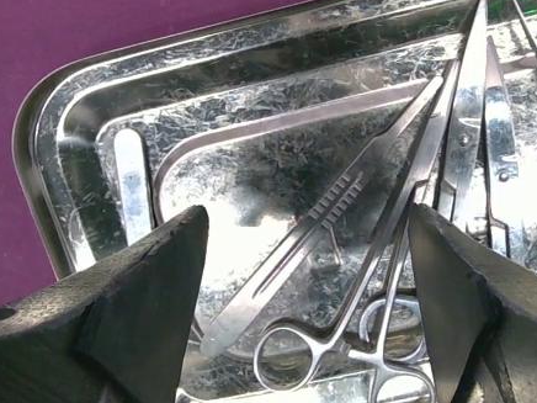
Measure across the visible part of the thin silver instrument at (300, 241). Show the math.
Actual span ≈ 13.9 cm
Endpoints: (204, 354), (441, 78)
Span in pixels = sqrt((441 - 204)^2 + (354 - 78)^2) = 364 px
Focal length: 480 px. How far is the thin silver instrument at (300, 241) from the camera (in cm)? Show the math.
Distance = focal length * actual span / span in pixels = 480 * 13.9 / 364 = 18.3 cm
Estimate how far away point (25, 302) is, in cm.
8.0
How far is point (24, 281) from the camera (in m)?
0.18
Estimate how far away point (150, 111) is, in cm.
17.0
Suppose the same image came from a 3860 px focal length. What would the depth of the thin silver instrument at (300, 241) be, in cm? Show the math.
Distance = focal length * actual span / span in pixels = 3860 * 13.9 / 364 = 147.4 cm
